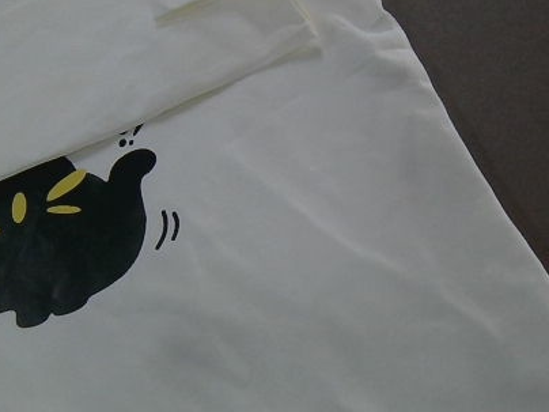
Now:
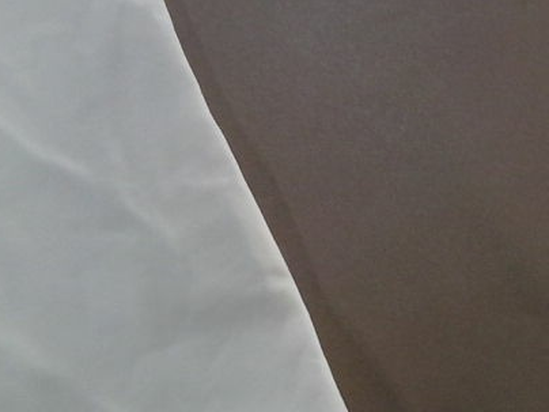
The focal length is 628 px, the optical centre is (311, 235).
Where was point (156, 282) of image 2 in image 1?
[482, 364]
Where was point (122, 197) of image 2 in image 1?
[439, 290]
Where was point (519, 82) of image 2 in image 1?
out of view
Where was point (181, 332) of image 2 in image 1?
[510, 408]
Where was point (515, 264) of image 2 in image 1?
out of view
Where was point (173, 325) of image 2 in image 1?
[502, 402]
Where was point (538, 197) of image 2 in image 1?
out of view
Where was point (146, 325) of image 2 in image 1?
[478, 401]
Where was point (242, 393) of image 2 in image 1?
out of view
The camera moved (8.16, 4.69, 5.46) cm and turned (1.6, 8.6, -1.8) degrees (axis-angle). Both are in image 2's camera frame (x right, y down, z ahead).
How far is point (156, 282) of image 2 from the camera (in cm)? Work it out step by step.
Match in image 1: (482, 364)
Lens distortion: small
Corrected for the turn = (482, 364) rotated by (-1.6, -8.6, 1.8) degrees = (380, 382)
Parallax in x = 380 − 156 = 224 px
Pixels from centre = 380 − 311 = 69 px
Depth = (focal length × move right − pixels from centre × move ahead) / parallax = (628 × 8.16 − 69 × 5.46) / 224 = (5124.48 − 376.74) / 224 = 4747.74 / 224 = 21.2 cm
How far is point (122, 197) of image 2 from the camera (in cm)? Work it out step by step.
Match in image 1: (439, 290)
Lens distortion: small
Corrected for the turn = (439, 290) rotated by (-1.6, -8.6, 1.8) degrees = (341, 309)
Parallax in x = 341 − 122 = 219 px
Pixels from centre = 341 − 311 = 30 px
Depth = (focal length × move right − pixels from centre × move ahead) / parallax = (628 × 8.16 − 30 × 5.46) / 219 = (5124.48 − 163.8) / 219 = 4960.68 / 219 = 22.7 cm
